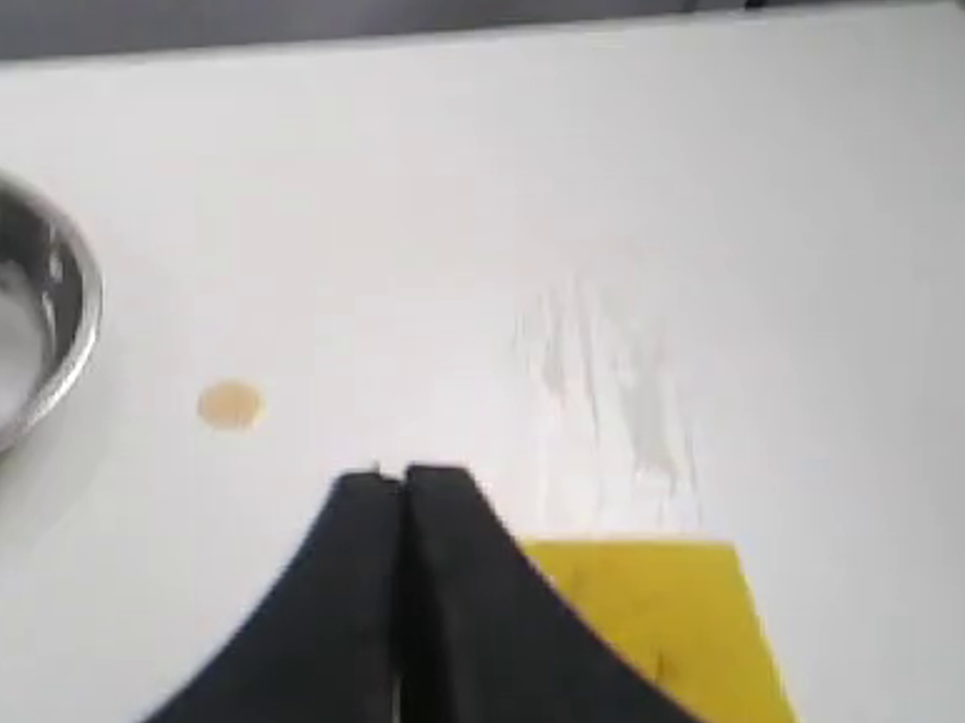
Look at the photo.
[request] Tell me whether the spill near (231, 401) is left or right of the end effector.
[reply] left
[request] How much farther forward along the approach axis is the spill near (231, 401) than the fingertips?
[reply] 39.1 centimeters
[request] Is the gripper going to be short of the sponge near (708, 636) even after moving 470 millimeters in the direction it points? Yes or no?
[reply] no
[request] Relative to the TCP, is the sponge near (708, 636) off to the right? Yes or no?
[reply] yes
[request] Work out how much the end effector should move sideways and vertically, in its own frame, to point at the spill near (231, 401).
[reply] 7.2 centimeters to the left; 17.0 centimeters down
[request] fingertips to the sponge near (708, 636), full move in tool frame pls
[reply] 10.3 centimeters to the right; 18.2 centimeters down; 24.0 centimeters forward
